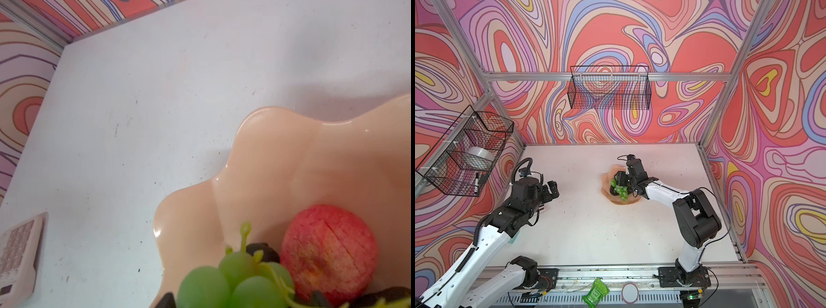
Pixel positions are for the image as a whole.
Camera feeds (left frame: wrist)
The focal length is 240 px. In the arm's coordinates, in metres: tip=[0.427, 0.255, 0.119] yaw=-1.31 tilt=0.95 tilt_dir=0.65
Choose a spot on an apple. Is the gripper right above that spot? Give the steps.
Apple: pixel (327, 253)
Spot straight below the gripper: (235, 304)
Error right in the image ≈ 0.031 m
Error up in the image ≈ 0.020 m
Image right, in the arm's axes = (cos(yaw), sin(yaw)) = (cos(-1.31), sin(-1.31)) = (0.258, -0.966)
Image up, in the arm's axes = (-sin(yaw), cos(yaw)) = (0.966, 0.258)
Move = error right * image right + error up * image up = 0.031 * (0.258, -0.966) + 0.020 * (0.966, 0.258) = (0.027, -0.025) m
Target = tip + move = (0.427, 0.255) + (0.027, -0.025) = (0.454, 0.230) m
Length of the move = sqrt(0.027^2 + (-0.025)^2) = 0.037 m
Lined up (within 0.02 m)? 0.037 >= 0.02, so no
